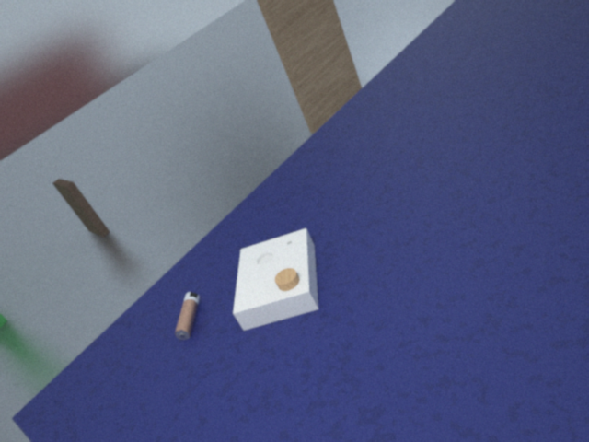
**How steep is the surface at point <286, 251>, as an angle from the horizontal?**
0 deg

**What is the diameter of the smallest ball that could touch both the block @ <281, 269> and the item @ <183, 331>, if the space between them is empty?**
51 millimeters

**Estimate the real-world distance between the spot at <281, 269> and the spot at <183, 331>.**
106 millimeters

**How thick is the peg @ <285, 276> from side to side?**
21 millimeters

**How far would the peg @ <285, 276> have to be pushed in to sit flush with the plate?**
8 millimeters

